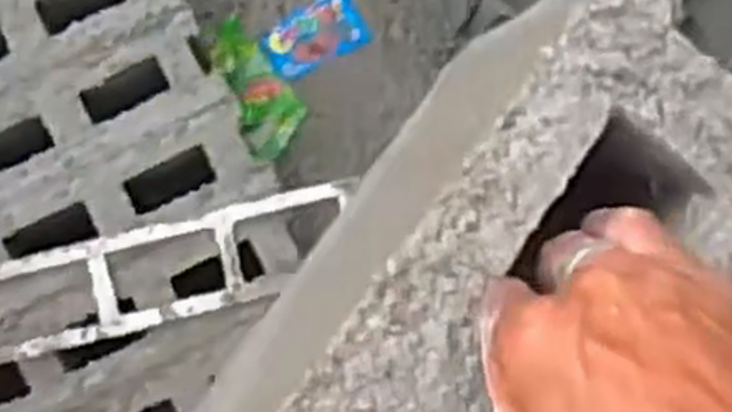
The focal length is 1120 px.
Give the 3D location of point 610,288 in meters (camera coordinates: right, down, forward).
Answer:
(0.067, 0.022, 0.306)

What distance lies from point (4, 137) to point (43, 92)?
0.055 metres

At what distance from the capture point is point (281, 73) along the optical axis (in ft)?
4.319

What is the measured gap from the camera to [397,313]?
0.337m

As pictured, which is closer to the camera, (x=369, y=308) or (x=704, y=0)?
(x=369, y=308)

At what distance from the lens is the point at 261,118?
51.30 inches

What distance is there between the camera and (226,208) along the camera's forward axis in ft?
3.401

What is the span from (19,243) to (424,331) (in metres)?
0.751

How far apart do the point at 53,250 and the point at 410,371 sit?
736mm

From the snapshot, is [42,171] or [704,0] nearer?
[704,0]

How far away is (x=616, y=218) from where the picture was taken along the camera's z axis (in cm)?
35.5

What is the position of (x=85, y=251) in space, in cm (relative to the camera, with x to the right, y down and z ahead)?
(-25.1, 4.1, 101.2)

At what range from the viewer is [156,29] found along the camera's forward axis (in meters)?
1.056

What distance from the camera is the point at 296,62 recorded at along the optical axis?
1.318 m

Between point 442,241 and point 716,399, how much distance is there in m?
0.092

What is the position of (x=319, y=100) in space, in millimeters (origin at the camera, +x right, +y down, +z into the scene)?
(-54, -123, 1311)

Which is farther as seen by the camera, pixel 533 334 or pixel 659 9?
pixel 659 9

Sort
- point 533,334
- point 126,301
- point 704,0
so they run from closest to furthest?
point 533,334 → point 704,0 → point 126,301

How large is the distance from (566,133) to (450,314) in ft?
0.219

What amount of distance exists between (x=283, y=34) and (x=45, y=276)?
1.462 ft

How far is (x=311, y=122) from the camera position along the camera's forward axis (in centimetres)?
129.9

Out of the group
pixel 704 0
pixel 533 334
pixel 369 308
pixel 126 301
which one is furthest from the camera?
pixel 126 301

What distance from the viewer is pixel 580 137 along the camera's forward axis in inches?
13.66
